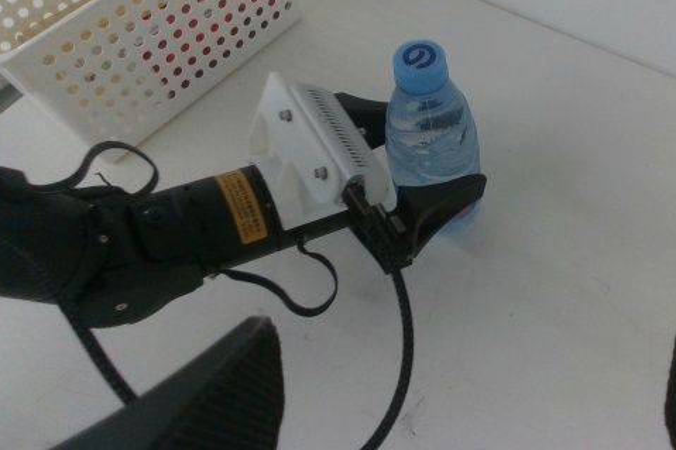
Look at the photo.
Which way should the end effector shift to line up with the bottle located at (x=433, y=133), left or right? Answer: Compared with the jaws, the bottle located at (x=433, y=133) is off to the left.
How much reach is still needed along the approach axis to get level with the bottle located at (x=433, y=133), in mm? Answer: The forward offset of the bottle located at (x=433, y=133) from the gripper's fingertips along the gripper's axis is 287 millimeters.
